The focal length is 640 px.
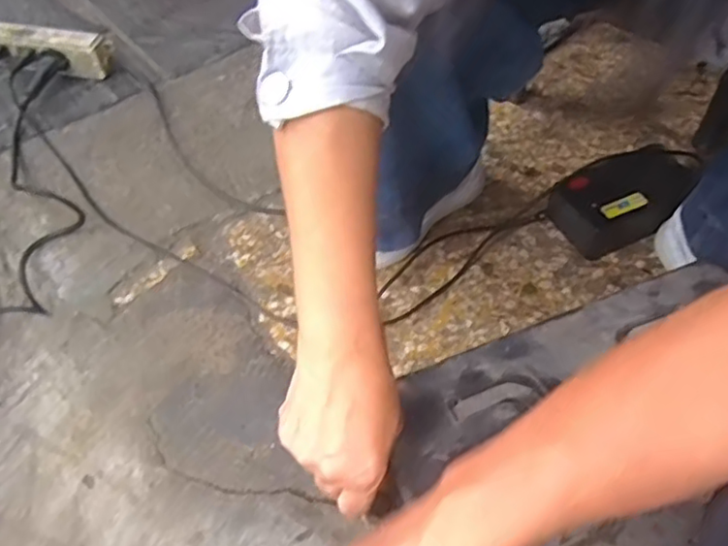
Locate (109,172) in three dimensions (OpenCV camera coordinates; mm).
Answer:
(-314, -124, 792)

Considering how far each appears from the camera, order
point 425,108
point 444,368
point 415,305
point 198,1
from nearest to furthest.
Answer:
point 444,368
point 425,108
point 415,305
point 198,1

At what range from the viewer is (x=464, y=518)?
0.298 metres

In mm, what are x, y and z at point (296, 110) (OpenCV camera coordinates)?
(-38, -92, 360)

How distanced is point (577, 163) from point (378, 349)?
0.594 m

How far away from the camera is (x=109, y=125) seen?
32.02 inches

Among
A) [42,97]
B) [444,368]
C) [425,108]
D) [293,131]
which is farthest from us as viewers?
[42,97]

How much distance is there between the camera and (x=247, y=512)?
616mm

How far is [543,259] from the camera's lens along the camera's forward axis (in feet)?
2.502

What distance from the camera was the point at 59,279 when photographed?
0.761 m

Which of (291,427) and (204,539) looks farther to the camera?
(204,539)

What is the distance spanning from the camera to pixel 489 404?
0.445 meters

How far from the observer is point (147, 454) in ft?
2.189

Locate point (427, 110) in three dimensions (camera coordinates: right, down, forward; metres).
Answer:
(0.053, -0.136, 0.532)

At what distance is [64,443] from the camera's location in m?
0.723

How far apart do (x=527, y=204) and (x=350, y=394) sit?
0.517 m

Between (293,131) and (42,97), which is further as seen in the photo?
(42,97)

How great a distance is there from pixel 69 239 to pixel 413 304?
16.24 inches

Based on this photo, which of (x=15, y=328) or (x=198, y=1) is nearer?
(x=15, y=328)

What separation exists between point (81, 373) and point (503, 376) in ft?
1.668

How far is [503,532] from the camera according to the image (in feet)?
0.961

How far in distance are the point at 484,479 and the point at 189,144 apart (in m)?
0.645

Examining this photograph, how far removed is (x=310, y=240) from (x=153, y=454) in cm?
40.4
